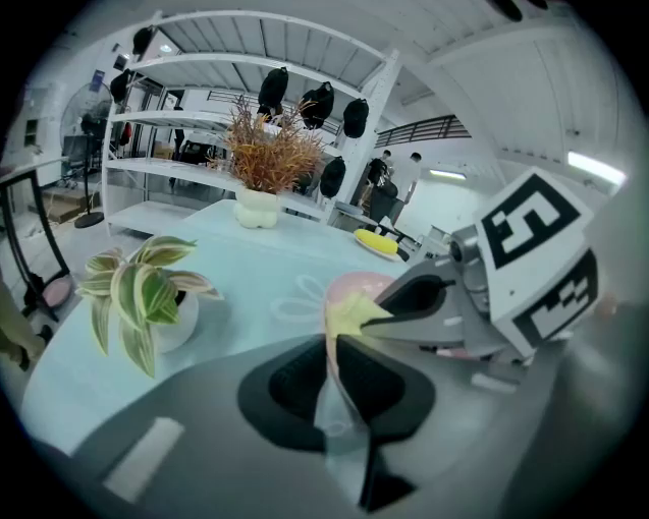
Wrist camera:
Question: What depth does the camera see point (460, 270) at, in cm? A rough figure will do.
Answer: 10 cm

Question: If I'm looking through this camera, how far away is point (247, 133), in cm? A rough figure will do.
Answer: 20 cm

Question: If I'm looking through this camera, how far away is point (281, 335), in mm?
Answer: 138 mm

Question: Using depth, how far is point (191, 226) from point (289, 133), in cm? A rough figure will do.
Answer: 24 cm

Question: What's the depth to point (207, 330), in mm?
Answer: 109 mm

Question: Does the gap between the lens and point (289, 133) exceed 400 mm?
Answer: No

